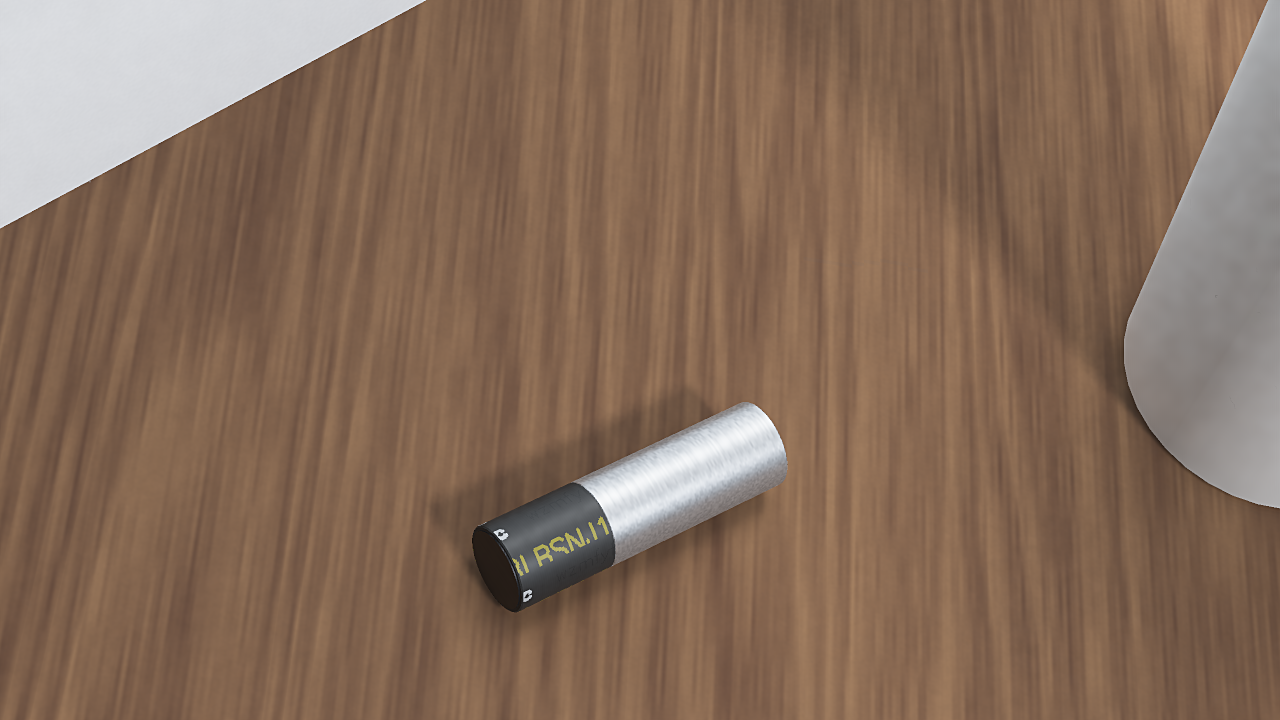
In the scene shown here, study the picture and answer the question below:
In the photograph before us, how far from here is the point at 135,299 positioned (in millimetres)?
450

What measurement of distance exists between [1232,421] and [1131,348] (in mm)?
28

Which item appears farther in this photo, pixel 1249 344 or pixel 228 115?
pixel 228 115

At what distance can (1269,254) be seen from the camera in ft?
1.39

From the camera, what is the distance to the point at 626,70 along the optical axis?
49.4 centimetres

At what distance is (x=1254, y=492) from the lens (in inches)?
18.45

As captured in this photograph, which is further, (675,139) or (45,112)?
(675,139)

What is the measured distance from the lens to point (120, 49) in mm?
436

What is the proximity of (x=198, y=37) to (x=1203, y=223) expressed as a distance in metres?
0.16

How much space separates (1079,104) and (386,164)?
0.13 m

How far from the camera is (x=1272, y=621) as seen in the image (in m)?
0.46

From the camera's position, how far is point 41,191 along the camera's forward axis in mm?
452

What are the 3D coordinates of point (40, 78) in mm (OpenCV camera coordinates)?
(-90, -42, 427)

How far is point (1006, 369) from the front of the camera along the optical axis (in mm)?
477

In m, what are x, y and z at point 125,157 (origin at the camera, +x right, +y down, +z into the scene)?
(-0.084, -0.033, 0.463)

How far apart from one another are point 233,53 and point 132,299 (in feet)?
0.14

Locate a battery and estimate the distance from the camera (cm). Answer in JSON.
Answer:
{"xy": [629, 506], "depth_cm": 43.2}

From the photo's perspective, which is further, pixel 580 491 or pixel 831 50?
pixel 831 50
